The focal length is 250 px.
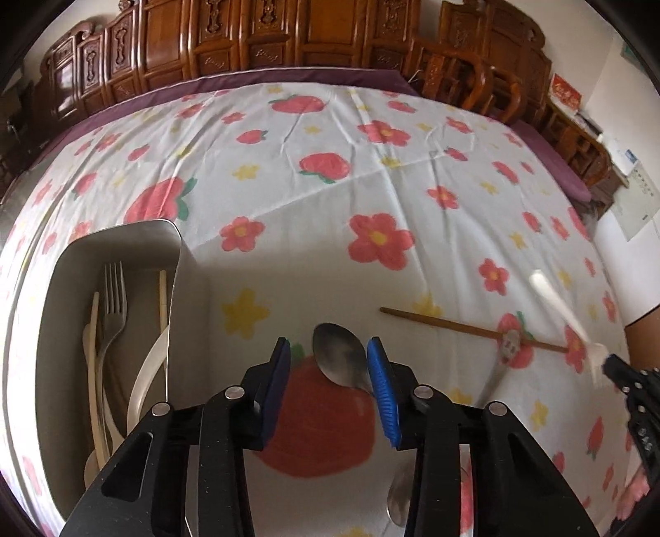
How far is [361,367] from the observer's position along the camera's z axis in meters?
0.144

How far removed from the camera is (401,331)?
0.536 ft

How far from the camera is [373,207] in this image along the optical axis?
0.700 ft

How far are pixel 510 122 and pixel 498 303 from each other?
63.7 cm

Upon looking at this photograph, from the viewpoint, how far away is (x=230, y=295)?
164mm

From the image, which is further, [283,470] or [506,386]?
[506,386]

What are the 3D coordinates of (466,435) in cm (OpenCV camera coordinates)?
(4.4, 5.0, 6.2)

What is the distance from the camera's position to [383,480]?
0.117 m

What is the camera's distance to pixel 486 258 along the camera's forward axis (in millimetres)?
202

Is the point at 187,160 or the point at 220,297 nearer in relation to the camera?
the point at 220,297

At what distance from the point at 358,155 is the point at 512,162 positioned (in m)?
0.290

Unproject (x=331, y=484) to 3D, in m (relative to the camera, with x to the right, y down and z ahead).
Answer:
(0.001, 0.119, 0.114)

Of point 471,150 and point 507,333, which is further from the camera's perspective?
point 471,150

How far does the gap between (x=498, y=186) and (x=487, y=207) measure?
0.225 feet

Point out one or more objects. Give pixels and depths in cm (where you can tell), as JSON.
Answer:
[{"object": "brown chopstick", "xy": [453, 325], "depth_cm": 16.7}, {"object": "steel spoon", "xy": [340, 359], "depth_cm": 14.5}, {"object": "metal tray", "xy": [53, 331]}, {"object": "floral tablecloth", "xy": [330, 185], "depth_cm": 22.1}, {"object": "fork", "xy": [113, 297], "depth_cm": 14.4}]

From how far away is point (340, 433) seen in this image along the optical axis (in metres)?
0.130

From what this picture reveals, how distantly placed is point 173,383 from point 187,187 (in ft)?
0.645

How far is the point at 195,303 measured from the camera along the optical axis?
13.1cm
